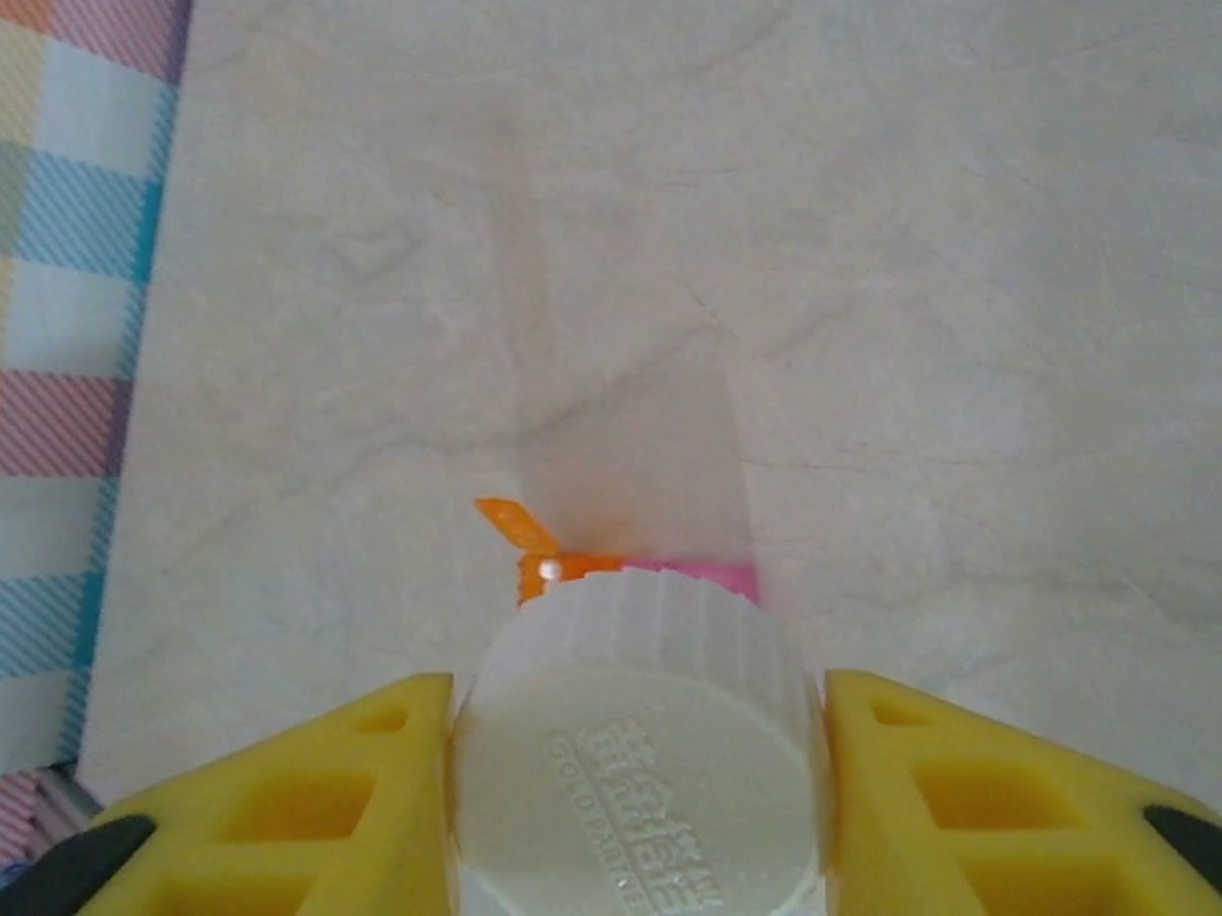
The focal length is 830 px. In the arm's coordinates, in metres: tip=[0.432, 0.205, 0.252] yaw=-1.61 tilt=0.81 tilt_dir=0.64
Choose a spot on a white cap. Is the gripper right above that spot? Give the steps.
White cap: at (638, 767)
Going straight down, the gripper lands at: (630, 725)
Offset right in the picture ≈ 0.008 m
Offset up in the picture ≈ -0.001 m
Picture right, in the arm's axes = (cos(yaw), sin(yaw)) = (cos(-1.61), sin(-1.61)) = (-0.039, -0.999)
Picture up, in the arm's axes = (-sin(yaw), cos(yaw)) = (0.999, -0.039)
Move = offset right · picture right + offset up · picture up = 0.008 · (-0.039, -0.999) + (-0.001) · (0.999, -0.039) = (-0.001, -0.008) m
New position = tip + move = (0.432, 0.205) + (-0.001, -0.008) = (0.431, 0.197) m
Distance to move = √((-0.001)² + (-0.008)²) = 0.008 m
Lined up (within 0.02 m)? 0.008 < 0.02, so yes
